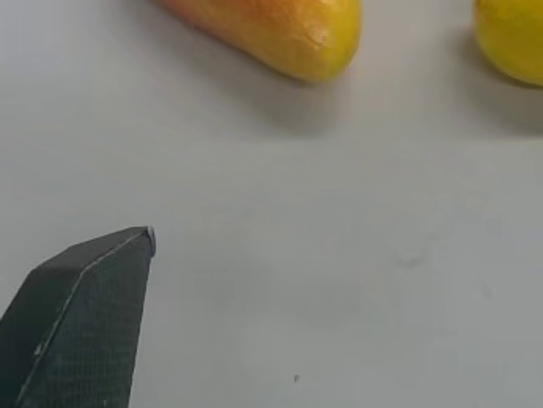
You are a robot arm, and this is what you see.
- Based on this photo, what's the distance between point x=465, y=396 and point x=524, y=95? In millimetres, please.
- 113 mm
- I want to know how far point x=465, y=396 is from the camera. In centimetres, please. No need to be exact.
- 15 cm
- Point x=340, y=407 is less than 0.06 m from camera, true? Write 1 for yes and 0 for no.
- 0
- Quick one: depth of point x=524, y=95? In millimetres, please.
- 212 mm
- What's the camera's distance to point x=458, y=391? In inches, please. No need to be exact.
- 6 in
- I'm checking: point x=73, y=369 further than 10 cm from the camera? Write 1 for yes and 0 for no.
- 0
